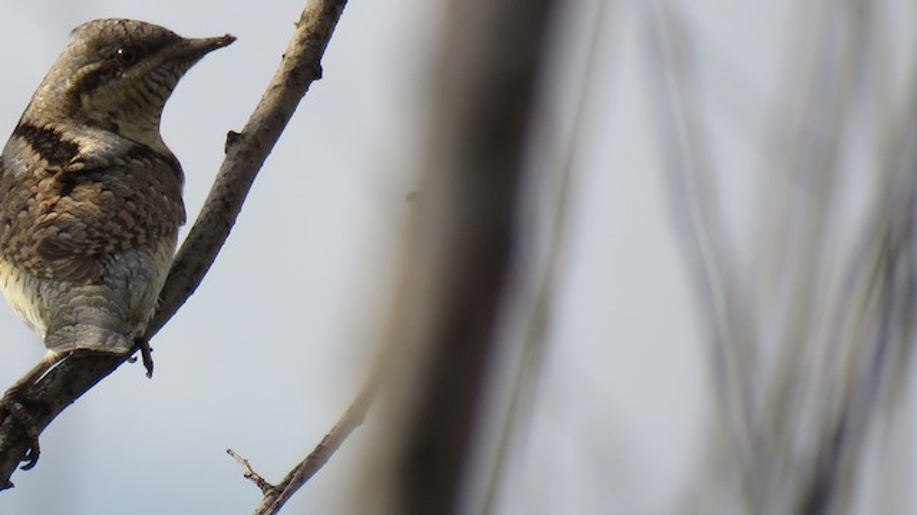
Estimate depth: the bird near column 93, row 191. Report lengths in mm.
Looks like 653 mm.
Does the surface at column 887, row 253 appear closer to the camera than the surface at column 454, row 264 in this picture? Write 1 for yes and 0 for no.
0
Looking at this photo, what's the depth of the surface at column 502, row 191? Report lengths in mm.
The depth is 324 mm.
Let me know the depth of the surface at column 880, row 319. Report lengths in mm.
Its depth is about 369 mm.
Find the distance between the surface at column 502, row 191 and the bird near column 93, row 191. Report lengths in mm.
Roughly 337 mm in a straight line.
